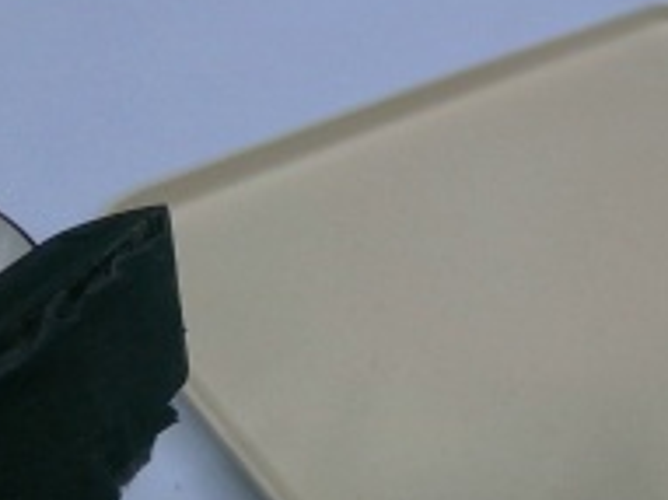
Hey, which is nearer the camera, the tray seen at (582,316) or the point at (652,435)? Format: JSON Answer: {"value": "point at (652,435)"}
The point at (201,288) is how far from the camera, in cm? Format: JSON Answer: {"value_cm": 25.7}
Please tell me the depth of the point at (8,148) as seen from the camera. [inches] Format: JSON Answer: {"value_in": 12.3}
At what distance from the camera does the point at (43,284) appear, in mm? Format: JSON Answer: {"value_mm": 78}
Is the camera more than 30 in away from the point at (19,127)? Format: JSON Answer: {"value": false}
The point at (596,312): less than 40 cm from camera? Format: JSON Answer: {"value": true}
